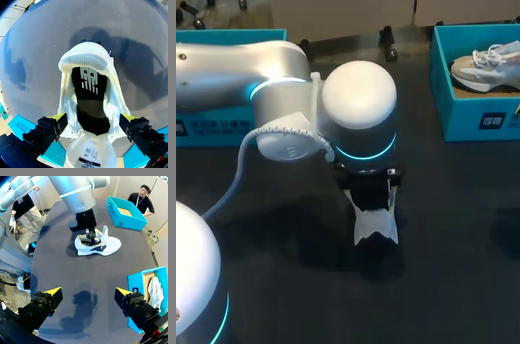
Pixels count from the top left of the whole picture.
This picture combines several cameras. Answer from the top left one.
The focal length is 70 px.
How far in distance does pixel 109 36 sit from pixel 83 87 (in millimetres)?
129

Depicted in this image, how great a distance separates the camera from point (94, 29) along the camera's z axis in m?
0.140

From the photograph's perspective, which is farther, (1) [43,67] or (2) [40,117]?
(2) [40,117]

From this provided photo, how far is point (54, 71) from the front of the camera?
7.52 inches

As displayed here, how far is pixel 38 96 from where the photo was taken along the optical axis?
0.232 m

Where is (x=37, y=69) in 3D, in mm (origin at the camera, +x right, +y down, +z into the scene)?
(-149, -46, 202)

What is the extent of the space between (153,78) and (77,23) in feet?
0.812

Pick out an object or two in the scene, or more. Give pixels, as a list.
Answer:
- tongue [90,154]
- dark insole [89,105]

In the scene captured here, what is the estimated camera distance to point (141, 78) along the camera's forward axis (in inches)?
5.75

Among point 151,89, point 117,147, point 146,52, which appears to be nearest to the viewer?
point 146,52

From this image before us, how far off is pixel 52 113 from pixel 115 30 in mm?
318

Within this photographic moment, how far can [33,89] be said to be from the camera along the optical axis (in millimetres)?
230

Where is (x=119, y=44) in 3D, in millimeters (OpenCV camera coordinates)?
(78, -90, 138)

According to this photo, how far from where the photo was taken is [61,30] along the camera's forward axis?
15.5 centimetres

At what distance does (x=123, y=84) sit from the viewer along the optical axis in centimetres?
16.1

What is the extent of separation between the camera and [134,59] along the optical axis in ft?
0.455

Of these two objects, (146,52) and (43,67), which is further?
(43,67)

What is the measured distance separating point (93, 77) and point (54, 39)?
5.99 inches
